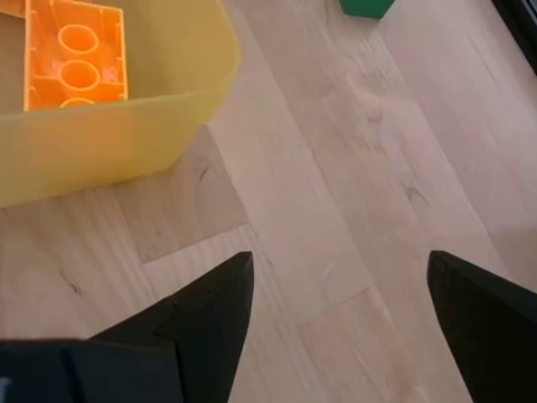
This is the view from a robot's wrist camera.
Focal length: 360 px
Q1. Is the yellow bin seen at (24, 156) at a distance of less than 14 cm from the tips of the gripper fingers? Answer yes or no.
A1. Yes

